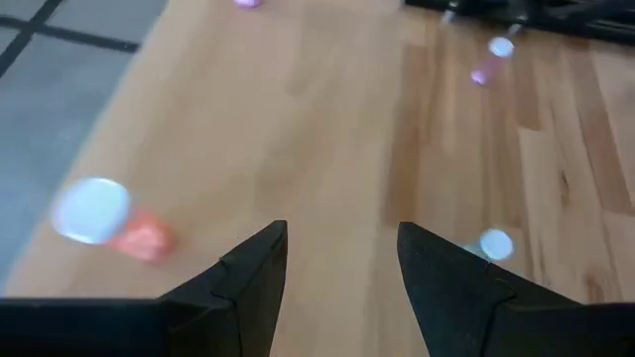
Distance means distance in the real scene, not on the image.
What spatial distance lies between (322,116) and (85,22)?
186.4cm

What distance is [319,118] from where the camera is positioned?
0.751ft

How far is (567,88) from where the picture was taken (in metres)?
0.462

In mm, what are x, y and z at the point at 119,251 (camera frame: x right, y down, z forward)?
(-113, 40, 181)

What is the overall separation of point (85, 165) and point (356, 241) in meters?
0.176

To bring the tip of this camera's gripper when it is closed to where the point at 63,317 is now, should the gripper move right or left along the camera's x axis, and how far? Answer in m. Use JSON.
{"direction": "left", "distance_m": 0.037}

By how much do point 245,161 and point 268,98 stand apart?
0.053m

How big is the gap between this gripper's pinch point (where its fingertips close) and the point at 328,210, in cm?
9.2

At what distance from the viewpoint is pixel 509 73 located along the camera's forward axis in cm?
46.6

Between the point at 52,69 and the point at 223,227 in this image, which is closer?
the point at 223,227

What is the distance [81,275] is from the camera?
174 millimetres

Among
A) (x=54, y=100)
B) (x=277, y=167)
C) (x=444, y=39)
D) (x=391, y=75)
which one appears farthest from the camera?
(x=54, y=100)

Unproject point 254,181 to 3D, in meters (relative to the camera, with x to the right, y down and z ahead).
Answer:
(-0.041, 0.000, 0.205)

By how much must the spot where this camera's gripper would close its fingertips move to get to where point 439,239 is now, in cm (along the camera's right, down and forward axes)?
(2.4, -0.3, -1.9)

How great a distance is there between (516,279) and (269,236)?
61 millimetres

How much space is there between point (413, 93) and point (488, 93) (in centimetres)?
11.0

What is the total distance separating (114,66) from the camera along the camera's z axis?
1432mm

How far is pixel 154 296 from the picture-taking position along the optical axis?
0.566 ft

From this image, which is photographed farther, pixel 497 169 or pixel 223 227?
pixel 497 169

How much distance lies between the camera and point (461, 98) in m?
0.439

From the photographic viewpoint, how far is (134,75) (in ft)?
0.762

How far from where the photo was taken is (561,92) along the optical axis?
1.501ft

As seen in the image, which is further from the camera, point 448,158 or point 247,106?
point 448,158

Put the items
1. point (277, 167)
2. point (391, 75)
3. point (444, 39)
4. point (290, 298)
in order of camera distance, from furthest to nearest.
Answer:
point (444, 39) → point (391, 75) → point (277, 167) → point (290, 298)

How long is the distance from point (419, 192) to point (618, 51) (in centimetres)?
43.7

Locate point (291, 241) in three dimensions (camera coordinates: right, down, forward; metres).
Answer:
(-0.017, 0.036, 0.191)

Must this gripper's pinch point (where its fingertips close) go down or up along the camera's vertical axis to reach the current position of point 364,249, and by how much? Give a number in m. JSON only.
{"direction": "down", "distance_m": 0.022}
